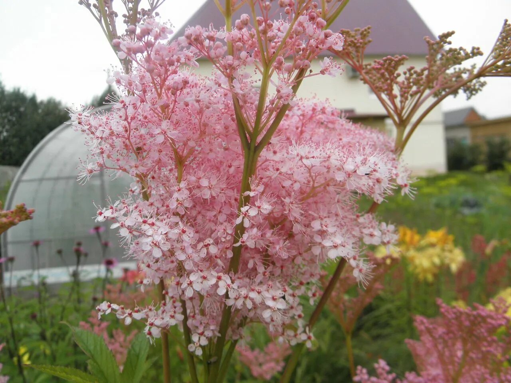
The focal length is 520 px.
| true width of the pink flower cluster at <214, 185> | 21.0cm |
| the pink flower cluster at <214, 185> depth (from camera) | 35.4cm |
